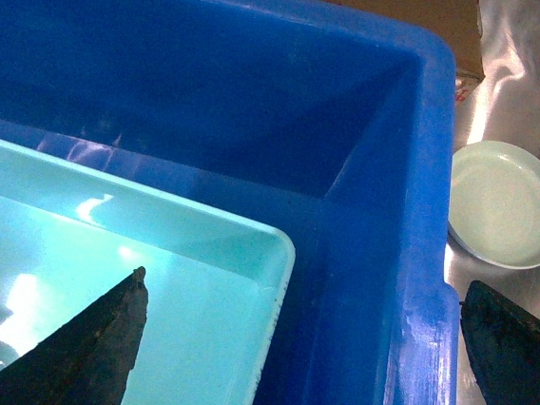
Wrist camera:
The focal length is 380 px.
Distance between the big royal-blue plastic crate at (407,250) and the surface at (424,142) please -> About 1.8 inches, straight-line.
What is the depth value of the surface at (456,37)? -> The depth is 15.5 inches.
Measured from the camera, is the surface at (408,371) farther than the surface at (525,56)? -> Nope.
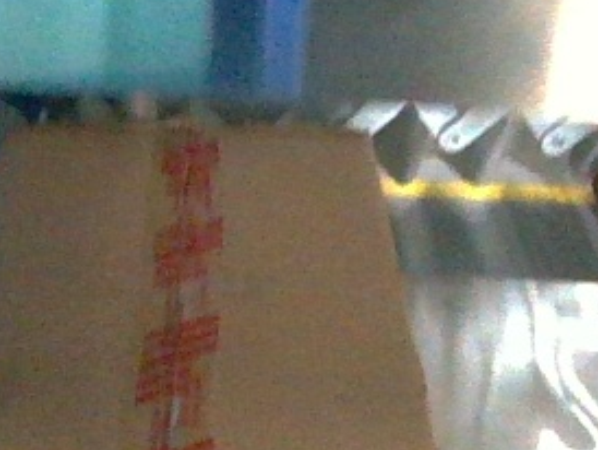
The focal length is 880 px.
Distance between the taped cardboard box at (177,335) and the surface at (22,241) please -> About 6.8 inches, straight-line.
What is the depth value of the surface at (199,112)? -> The depth is 35.3 inches.
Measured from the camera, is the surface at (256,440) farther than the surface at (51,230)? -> Nope.
